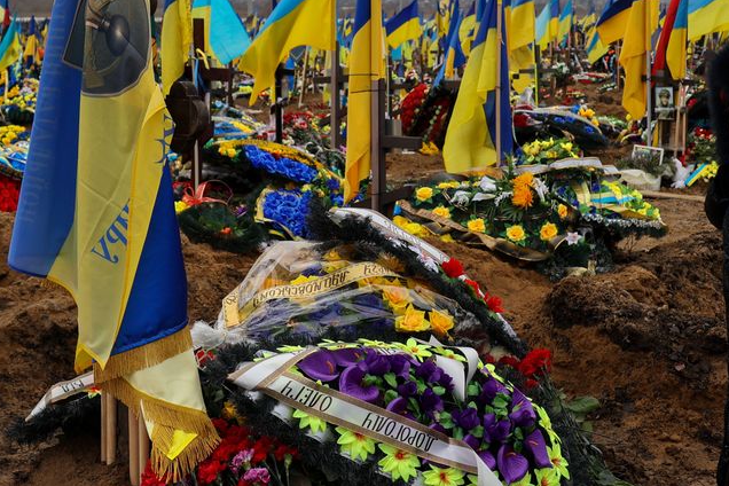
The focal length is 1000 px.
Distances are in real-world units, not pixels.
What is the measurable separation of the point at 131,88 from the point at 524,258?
623 centimetres

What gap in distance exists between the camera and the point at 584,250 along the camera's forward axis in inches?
356

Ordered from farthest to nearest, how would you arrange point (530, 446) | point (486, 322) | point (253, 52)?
point (253, 52) → point (486, 322) → point (530, 446)

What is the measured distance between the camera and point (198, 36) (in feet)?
31.3

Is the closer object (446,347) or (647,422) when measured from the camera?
(446,347)

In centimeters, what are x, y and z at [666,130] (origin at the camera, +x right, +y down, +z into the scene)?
(557, -210, 1880)

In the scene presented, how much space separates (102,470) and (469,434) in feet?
4.69

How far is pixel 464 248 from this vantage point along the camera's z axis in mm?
9153

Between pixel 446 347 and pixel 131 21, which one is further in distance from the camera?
pixel 446 347

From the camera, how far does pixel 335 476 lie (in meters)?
3.52

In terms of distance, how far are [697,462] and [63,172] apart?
135 inches

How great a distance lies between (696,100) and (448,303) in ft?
5.25

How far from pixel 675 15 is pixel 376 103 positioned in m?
10.2

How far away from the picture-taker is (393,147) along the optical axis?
6.30m

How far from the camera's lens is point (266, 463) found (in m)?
3.63

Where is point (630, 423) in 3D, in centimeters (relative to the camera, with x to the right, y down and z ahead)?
(146, 98, 566)

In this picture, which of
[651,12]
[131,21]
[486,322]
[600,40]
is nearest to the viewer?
[131,21]

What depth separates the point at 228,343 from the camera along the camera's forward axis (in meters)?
3.95

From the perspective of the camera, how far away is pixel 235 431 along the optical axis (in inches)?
145

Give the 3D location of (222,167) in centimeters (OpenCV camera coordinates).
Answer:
(-149, -79, 1049)

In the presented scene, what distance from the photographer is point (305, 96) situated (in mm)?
33294

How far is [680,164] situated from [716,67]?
39.7 feet
